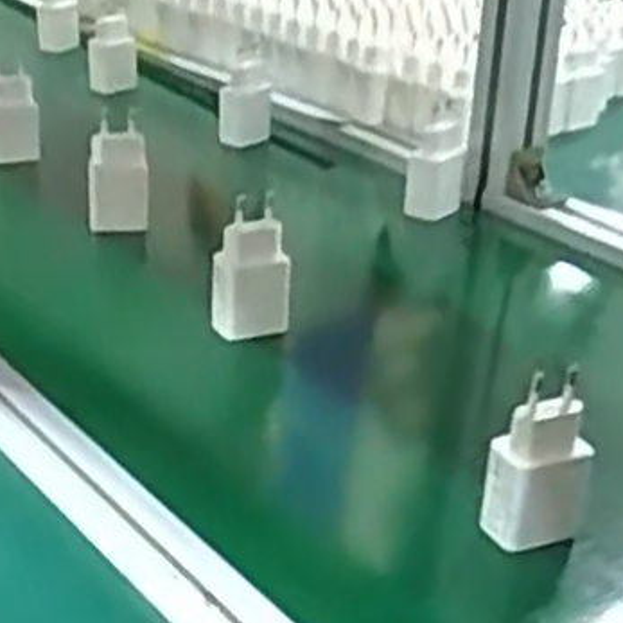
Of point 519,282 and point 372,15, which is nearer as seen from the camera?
point 519,282

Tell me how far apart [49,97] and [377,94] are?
0.401m

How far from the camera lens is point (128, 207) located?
0.887 m

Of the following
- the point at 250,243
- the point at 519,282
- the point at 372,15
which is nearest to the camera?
the point at 250,243

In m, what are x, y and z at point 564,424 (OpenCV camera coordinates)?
(0.106, 0.048, 0.559)

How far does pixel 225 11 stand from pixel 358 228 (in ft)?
0.762

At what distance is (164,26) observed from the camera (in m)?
1.285

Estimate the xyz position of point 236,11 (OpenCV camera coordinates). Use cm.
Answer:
(-6.9, -26.9, 121.6)

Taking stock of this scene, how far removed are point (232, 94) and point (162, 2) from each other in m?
0.268

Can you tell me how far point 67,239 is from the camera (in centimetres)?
113.9

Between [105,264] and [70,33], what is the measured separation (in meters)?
0.311

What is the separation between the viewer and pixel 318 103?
3.570 ft

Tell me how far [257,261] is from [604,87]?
1.649 feet

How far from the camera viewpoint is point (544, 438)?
558 mm

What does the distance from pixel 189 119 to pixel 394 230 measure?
37.4 cm

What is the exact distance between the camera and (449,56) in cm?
102.3

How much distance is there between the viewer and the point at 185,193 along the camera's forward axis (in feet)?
4.535

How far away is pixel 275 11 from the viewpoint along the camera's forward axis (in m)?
1.162

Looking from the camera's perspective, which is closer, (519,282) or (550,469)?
(550,469)

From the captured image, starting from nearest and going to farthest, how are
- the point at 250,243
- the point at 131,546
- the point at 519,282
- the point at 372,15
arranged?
the point at 131,546 → the point at 250,243 → the point at 519,282 → the point at 372,15

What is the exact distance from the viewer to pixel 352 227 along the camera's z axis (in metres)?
1.245

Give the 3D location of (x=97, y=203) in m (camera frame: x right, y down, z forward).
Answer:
(-0.145, -0.073, 0.895)
